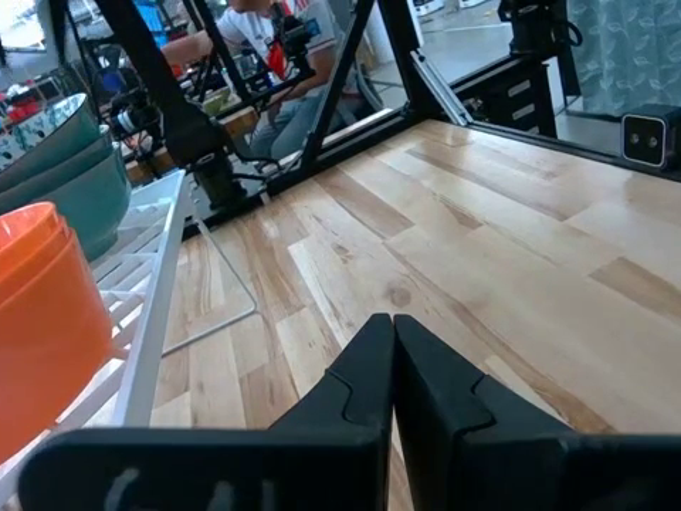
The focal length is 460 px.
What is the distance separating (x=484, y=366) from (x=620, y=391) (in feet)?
0.27

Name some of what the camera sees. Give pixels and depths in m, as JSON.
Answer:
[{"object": "rack", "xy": [155, 305], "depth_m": 0.217}, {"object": "speckled bowls", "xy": [20, 163], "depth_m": 0.260}]

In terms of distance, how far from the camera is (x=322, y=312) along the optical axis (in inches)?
16.92

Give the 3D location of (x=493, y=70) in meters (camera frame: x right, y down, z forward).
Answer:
(0.286, -0.347, 0.850)

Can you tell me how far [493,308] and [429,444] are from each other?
291mm

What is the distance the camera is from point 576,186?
436mm

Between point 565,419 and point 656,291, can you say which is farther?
point 656,291

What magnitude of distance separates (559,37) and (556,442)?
97.4cm

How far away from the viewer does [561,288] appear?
33.4 cm

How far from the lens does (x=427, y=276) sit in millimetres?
414

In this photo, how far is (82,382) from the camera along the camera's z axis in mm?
171

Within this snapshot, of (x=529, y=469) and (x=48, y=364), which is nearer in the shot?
(x=529, y=469)

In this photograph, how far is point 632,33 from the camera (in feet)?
8.41

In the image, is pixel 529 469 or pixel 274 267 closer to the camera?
pixel 529 469

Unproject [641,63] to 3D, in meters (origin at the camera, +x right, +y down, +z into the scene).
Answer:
(1.744, -1.113, 2.578)

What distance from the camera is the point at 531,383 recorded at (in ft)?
0.92

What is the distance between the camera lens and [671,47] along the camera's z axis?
2389 mm

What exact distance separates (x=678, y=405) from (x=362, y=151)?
618 mm
